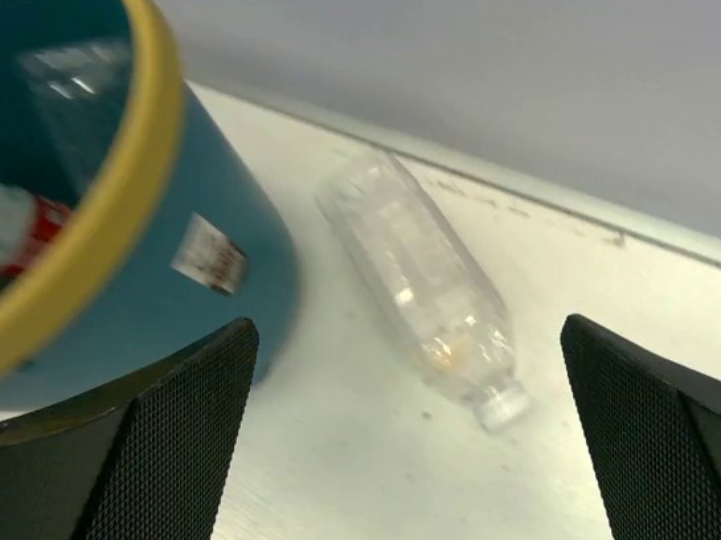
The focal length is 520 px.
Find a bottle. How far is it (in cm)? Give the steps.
Location: (431, 289)
Endpoints: (356, 165), (512, 420)
Size in pixels = √((512 - 356)² + (420 - 165)²) = 299 px
Physical size ≈ 22.8 cm
Distance = focal length · physical size / size in pixels = 520 · 22.8 / 299 = 39.7 cm
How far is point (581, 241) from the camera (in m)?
0.444
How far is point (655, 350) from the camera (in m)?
0.405
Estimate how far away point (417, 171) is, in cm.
49.0
